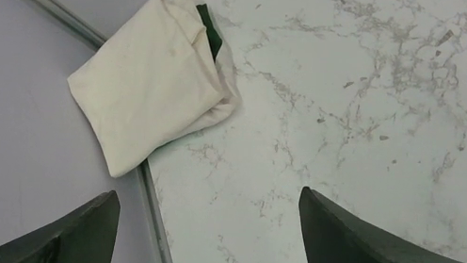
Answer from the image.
**If a pan meant to centre the cream-white cloth near <152, 87> went the wrong way, which edge of the view would the cream-white cloth near <152, 87> drift toward, right or left?**
left

**Which way, left or right, should you tell someone standing in front of the camera and facing it to turn so the cream-white cloth near <152, 87> is straight ahead?**
right

